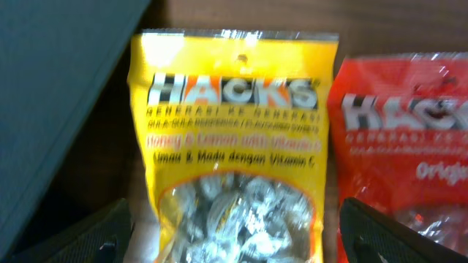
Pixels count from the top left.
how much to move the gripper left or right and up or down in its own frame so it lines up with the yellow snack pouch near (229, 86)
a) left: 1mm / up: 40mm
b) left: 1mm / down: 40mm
a
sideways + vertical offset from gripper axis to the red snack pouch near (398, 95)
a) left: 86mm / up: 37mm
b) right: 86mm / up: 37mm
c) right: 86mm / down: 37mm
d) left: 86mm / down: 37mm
b
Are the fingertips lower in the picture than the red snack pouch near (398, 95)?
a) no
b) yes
b
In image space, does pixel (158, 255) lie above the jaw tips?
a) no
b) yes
a
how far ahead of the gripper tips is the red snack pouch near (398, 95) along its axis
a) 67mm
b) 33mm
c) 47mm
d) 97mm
c
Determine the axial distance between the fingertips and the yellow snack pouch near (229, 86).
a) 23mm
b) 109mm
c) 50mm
c
